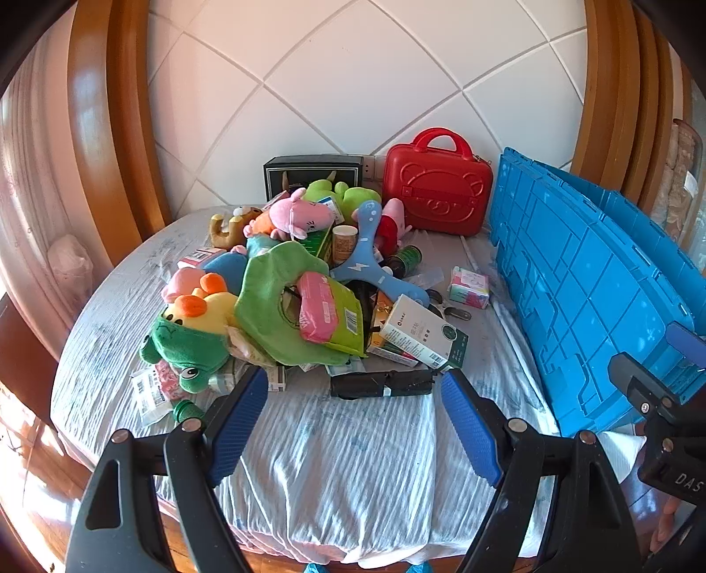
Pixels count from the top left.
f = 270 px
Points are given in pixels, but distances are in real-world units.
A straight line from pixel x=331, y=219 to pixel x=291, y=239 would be 0.083 m long.
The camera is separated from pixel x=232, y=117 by 0.652 m.
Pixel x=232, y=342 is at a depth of 0.312 m.
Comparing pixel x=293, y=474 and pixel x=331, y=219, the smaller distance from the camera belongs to pixel x=293, y=474.
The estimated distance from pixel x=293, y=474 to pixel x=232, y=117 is 0.923 m.
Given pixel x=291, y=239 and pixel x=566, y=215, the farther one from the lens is pixel x=291, y=239.
